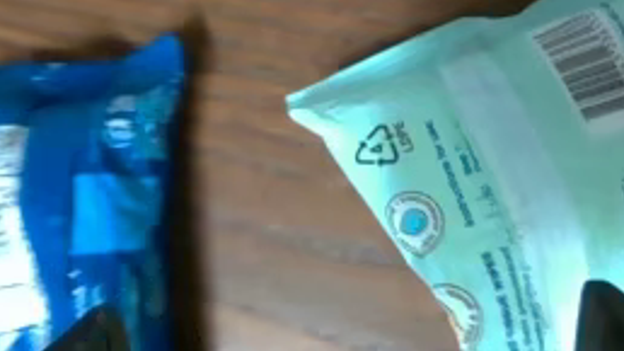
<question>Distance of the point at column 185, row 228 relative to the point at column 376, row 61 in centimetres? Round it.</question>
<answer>7</answer>
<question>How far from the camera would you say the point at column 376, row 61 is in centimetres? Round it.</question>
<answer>18</answer>
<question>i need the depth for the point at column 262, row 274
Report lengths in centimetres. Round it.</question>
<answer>20</answer>
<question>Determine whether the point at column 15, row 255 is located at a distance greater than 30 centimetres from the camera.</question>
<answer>No.</answer>
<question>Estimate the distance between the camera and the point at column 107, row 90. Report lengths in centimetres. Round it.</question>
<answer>19</answer>
